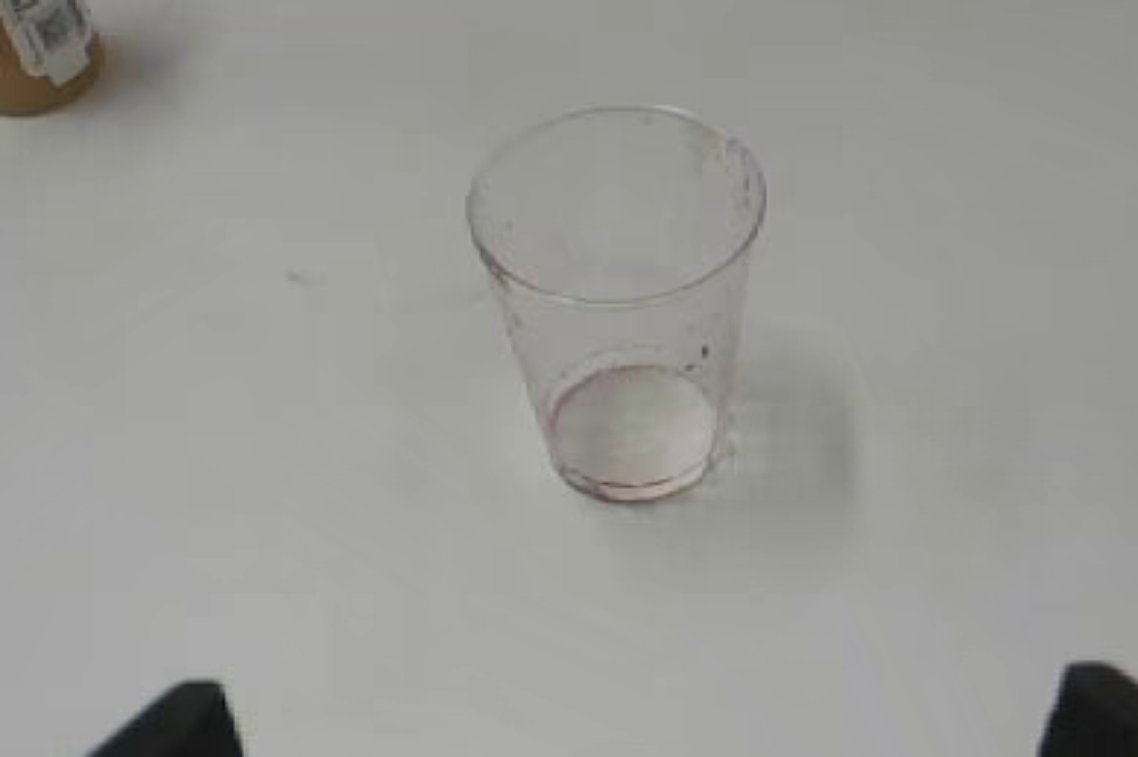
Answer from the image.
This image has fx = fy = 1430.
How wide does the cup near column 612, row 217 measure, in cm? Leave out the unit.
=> 6.2
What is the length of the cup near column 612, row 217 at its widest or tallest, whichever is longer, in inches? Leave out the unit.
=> 4.0
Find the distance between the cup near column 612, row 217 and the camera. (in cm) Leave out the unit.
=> 40.2
